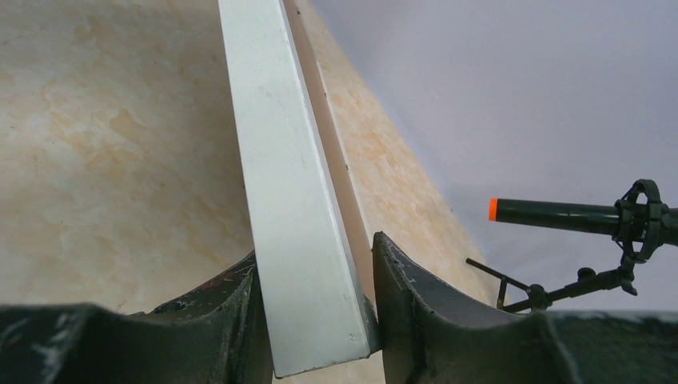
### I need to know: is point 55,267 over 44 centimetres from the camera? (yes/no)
No

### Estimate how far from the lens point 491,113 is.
58.9 centimetres

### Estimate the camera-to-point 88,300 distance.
24.9 centimetres

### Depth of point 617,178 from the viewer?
51.2 centimetres

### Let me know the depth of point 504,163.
60.0 centimetres

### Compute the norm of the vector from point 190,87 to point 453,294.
40.6 centimetres

